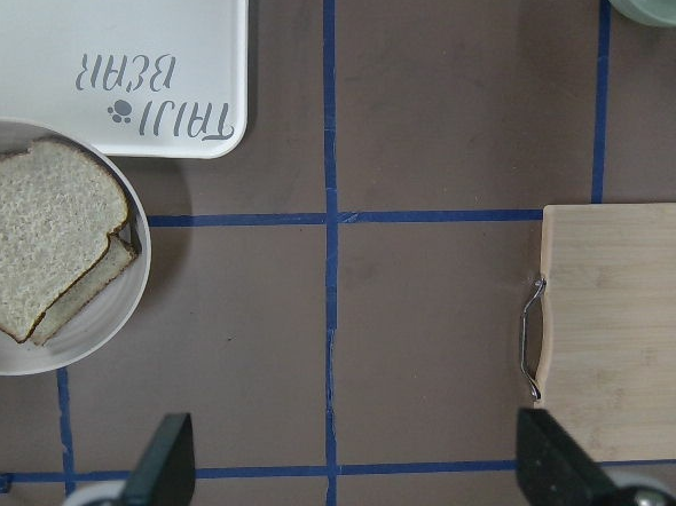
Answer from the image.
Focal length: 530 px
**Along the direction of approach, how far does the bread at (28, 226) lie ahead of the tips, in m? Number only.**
0.257

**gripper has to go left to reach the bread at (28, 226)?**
Yes

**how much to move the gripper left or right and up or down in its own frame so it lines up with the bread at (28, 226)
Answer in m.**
left: 0.233 / up: 0.039

